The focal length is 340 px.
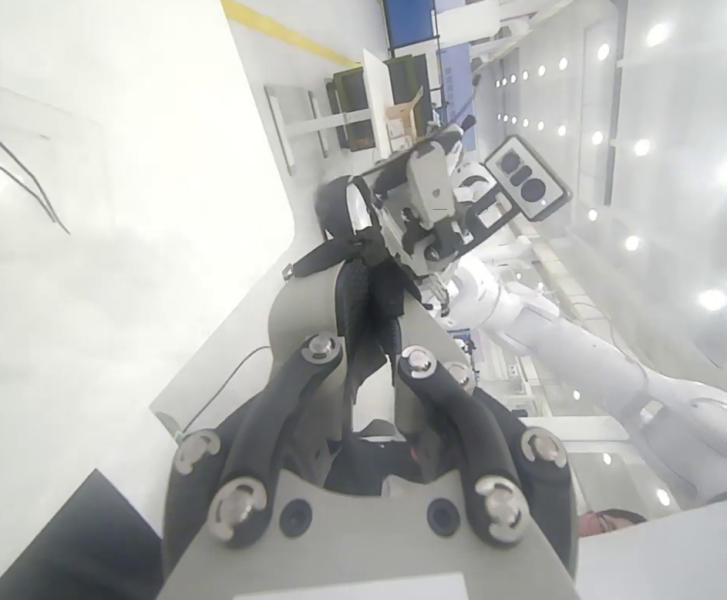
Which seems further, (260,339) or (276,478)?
(260,339)

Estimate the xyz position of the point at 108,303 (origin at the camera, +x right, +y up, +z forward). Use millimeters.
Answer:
(-212, -1, 300)

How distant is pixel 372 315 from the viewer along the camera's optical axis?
0.12m

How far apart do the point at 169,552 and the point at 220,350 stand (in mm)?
1467

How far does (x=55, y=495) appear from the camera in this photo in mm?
258

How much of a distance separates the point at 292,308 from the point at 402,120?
2253 millimetres

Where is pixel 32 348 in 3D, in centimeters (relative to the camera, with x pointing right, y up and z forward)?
(-22.3, -3.1, 24.8)

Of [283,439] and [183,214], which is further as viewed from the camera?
[183,214]

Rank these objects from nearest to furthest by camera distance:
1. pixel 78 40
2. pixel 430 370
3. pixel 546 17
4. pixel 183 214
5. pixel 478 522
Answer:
pixel 478 522
pixel 430 370
pixel 78 40
pixel 183 214
pixel 546 17

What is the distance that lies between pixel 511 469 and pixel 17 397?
1.001ft

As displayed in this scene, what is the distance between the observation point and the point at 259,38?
186.6 cm

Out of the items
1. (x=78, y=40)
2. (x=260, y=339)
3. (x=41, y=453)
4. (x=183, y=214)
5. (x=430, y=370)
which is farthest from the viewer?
(x=260, y=339)

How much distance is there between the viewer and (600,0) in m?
4.45

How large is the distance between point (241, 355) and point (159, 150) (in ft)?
4.28

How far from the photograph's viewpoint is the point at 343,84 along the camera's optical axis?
9.016 ft

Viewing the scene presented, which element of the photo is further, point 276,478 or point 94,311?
point 94,311

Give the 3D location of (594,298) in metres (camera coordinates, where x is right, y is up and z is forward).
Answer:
(3.729, 0.052, 5.355)

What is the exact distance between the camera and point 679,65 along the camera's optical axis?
3.63 metres

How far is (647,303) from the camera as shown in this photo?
4552mm

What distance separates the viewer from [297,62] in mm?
2307

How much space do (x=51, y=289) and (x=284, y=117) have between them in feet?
7.11

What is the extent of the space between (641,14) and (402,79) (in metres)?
3.91

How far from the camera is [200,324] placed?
0.40 m
